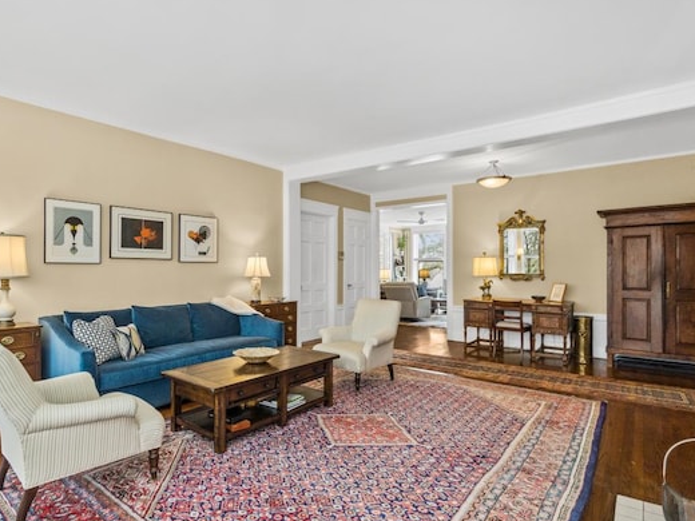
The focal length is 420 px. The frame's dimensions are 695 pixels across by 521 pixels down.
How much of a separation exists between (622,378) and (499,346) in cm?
170

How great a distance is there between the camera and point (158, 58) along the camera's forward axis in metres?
2.99

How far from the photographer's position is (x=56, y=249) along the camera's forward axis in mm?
3774

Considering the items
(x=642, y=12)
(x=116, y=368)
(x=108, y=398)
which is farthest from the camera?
(x=116, y=368)

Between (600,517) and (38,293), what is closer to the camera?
(600,517)

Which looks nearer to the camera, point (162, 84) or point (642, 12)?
point (642, 12)

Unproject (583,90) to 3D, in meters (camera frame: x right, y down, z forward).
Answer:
(1.96, -1.42, 3.66)

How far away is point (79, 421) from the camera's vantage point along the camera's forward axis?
2009 mm

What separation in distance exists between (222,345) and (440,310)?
28.1 feet

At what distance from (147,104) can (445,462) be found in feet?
12.7

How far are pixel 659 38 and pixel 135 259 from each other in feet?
15.7

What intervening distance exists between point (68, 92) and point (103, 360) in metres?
2.32

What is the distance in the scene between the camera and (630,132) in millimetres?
4775

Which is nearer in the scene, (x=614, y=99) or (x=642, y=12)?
(x=642, y=12)

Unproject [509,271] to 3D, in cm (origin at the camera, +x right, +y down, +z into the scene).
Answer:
(253, 18, 678)

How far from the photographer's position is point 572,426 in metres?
3.39

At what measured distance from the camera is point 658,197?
5.81 m

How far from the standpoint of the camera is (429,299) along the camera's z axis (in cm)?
1036

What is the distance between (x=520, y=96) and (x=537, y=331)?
3.41 meters

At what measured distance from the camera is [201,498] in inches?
86.5

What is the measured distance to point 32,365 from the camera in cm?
322

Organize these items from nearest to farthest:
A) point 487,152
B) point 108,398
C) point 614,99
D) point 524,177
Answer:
point 108,398, point 614,99, point 487,152, point 524,177

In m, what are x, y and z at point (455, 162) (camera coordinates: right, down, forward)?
(1.47, -1.35, 5.94)
